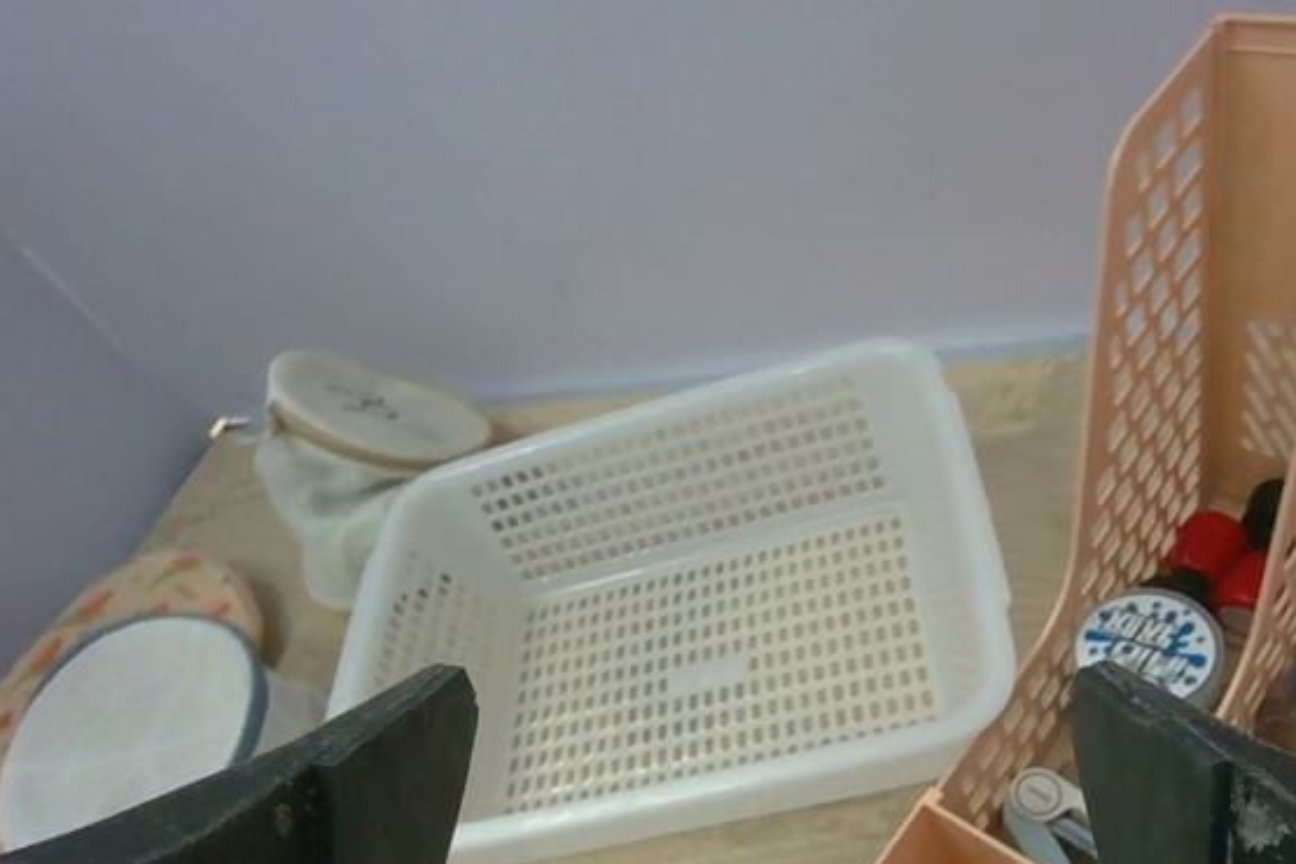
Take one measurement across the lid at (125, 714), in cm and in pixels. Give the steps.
Physical size ≈ 15.3 cm
Opposite edges: (6, 763), (257, 661)
Size in pixels = √((257 - 6)² + (763 - 661)²) = 271 px
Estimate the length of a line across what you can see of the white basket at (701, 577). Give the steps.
Physical size ≈ 35.0 cm
Opposite edges: (329, 710), (993, 535)
Size in pixels = √((993 - 329)² + (710 - 535)²) = 687 px
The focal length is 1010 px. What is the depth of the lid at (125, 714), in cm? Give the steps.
Distance = focal length × physical size / size in pixels = 1010 × 15.3 / 271 = 57.0 cm
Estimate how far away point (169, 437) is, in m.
0.96
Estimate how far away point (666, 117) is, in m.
0.62
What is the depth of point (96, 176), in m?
0.75
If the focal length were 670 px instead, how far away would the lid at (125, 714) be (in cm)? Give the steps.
Distance = focal length × physical size / size in pixels = 670 × 15.3 / 271 = 37.8 cm
